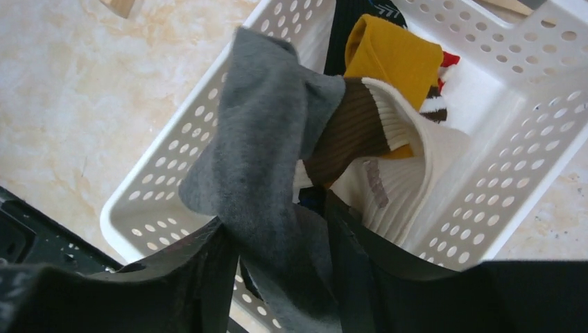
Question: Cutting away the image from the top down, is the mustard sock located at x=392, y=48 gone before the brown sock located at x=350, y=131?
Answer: Yes.

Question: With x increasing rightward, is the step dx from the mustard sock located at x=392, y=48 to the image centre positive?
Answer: No.

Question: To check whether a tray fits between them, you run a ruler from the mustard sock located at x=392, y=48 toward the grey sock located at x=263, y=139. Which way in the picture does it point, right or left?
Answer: Left.

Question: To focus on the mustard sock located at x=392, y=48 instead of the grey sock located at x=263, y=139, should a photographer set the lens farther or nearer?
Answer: Farther.

